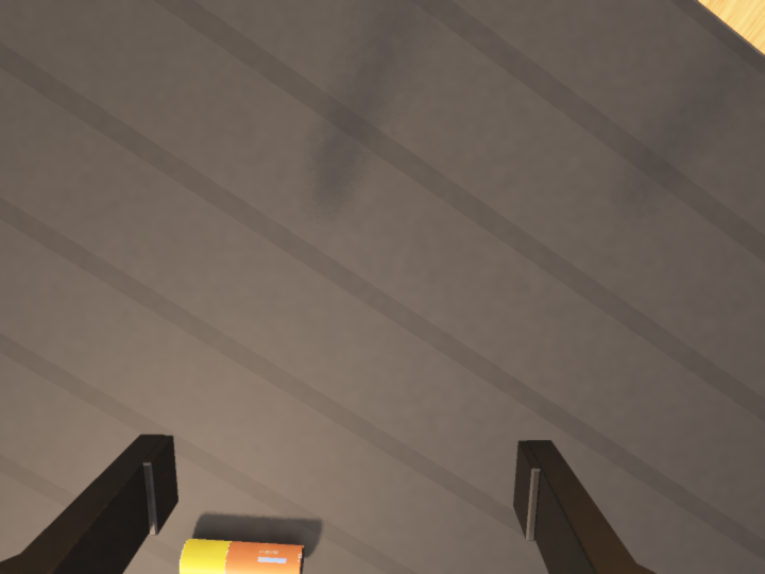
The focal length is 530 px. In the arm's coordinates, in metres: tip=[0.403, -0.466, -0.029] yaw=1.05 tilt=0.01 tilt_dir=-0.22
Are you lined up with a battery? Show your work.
Battery: pixel (240, 558)
Spot straight below the gripper: (357, 375)
Error right in the image ≈ -0.048 m
Error up in the image ≈ -0.078 m
Image right, in the arm's axes = (cos(yaw), sin(yaw)) = (cos(1.05), sin(1.05)) = (0.498, 0.867)
Image up, in the arm's axes = (-sin(yaw), cos(yaw)) = (-0.867, 0.498)
Move = error right · image right + error up · image up = -0.048 · (0.498, 0.867) + (-0.078) · (-0.867, 0.498) = (0.044, -0.080) m
Goal = tip + move = (0.403, -0.466) + (0.044, -0.080) = (0.447, -0.546) m
Distance to move = √(0.044² + (-0.080)²) = 0.091 m
Lined up (within 0.02 m)? 0.091 ≥ 0.02, so no
